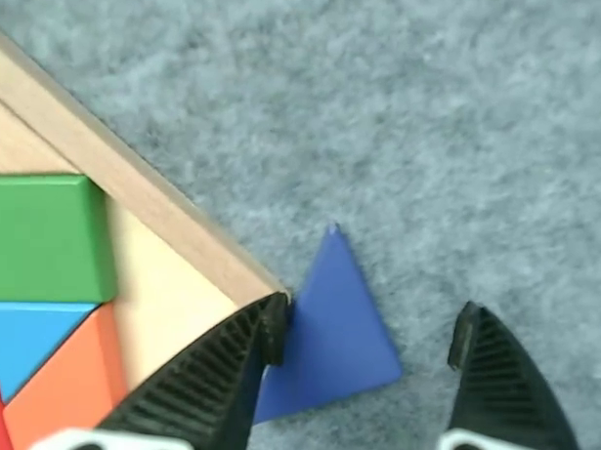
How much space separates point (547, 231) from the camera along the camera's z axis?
101 mm

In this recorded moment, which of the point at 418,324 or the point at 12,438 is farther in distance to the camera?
the point at 12,438

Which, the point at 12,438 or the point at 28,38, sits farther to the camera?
the point at 12,438

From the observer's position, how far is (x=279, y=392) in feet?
0.406

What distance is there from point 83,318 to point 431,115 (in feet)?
0.339

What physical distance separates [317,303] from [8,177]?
82mm

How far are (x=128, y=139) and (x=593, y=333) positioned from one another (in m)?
0.123

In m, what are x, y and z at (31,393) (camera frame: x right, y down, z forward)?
(-0.079, 0.050, 0.131)

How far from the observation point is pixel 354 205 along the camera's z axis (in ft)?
0.339

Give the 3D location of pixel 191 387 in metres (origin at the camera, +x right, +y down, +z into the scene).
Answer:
(-0.022, 0.033, 0.089)

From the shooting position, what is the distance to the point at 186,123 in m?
0.100

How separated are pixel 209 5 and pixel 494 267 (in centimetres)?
8.7

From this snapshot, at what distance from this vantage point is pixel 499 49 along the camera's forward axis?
0.089m

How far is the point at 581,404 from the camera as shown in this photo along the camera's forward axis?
11.7 centimetres

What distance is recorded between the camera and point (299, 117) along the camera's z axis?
97 millimetres

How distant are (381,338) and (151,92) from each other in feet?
0.264

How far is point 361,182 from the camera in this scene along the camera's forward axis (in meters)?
0.101

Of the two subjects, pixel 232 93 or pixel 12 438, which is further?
pixel 12 438

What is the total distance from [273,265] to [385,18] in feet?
0.201

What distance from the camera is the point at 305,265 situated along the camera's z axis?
0.362ft

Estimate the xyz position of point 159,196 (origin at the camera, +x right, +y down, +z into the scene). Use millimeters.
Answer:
(-34, -7, 107)
